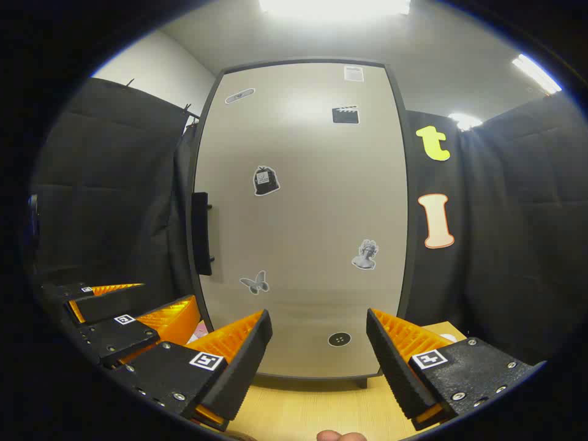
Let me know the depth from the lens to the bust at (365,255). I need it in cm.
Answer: 27.5 centimetres
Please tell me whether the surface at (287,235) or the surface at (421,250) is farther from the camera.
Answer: The surface at (421,250)
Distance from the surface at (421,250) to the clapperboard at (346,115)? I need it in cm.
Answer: 87.7 centimetres
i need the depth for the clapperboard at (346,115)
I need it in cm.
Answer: 27.2 centimetres
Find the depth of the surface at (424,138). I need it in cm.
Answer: 94.8 centimetres
